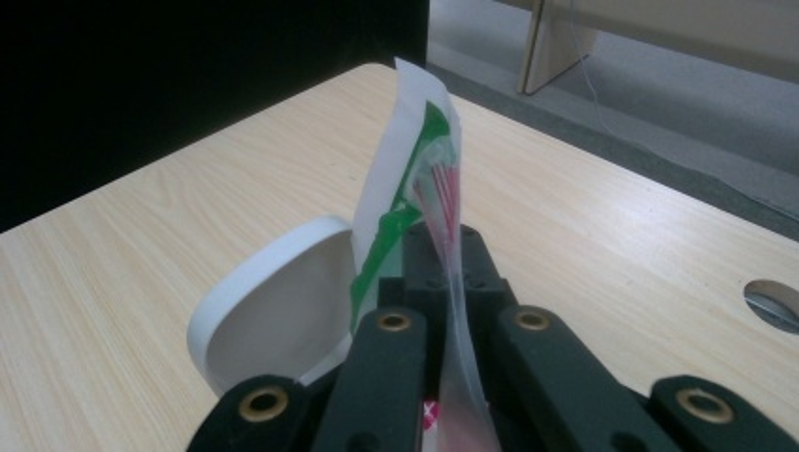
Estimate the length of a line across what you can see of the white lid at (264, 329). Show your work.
Real span ≈ 6.3 cm
Edges: (200, 372), (352, 271)
Apparent span = sqrt((352 - 200)^2 + (372 - 271)^2) = 182 px
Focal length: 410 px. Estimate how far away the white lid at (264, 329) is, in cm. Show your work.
Distance from the camera = focal length * real span / apparent span = 410 * 6.3 / 182 = 14.2 cm
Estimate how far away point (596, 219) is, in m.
0.384
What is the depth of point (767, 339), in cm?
29.8
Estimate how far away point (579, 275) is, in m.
0.340
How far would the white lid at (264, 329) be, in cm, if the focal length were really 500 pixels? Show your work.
Distance from the camera = focal length * real span / apparent span = 500 * 6.3 / 182 = 17.3 cm
